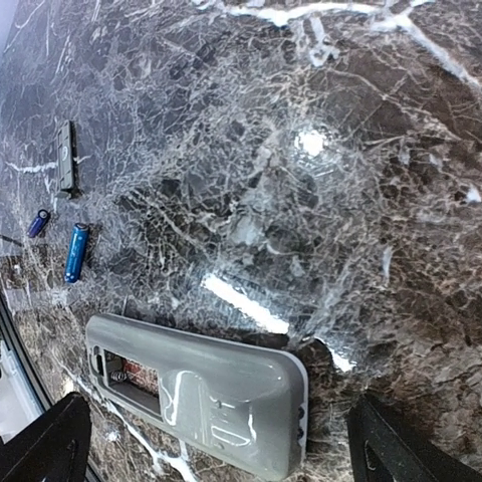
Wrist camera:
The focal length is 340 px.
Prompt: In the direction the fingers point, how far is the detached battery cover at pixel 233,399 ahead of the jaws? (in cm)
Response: Approximately 1.0 cm.

